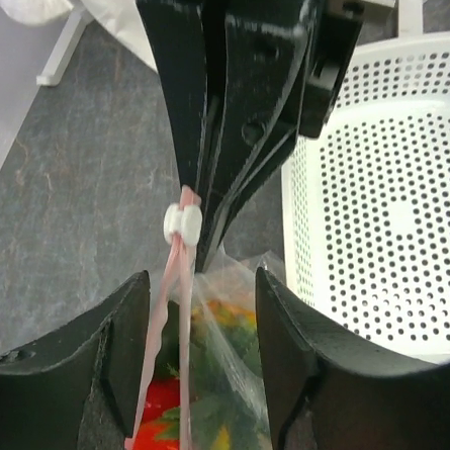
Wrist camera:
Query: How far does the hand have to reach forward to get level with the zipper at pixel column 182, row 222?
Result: 22 mm
